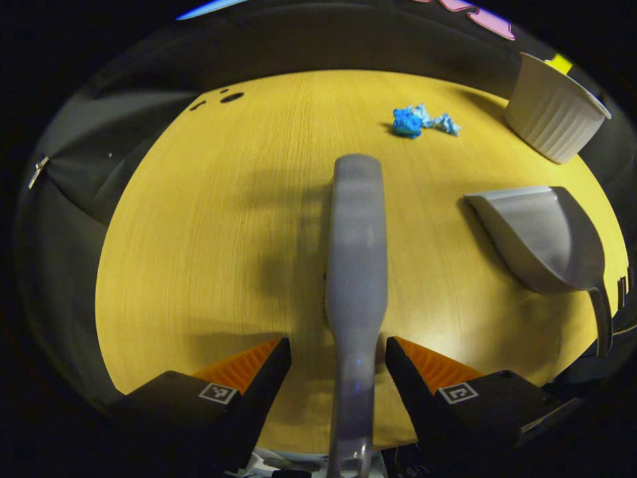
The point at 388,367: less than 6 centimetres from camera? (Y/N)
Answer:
N
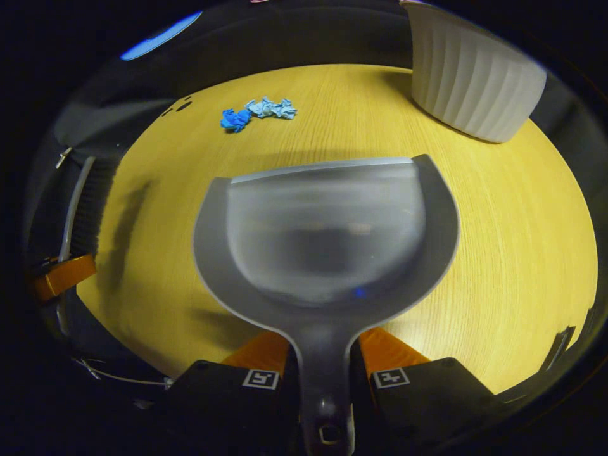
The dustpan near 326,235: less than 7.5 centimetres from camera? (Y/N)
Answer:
N
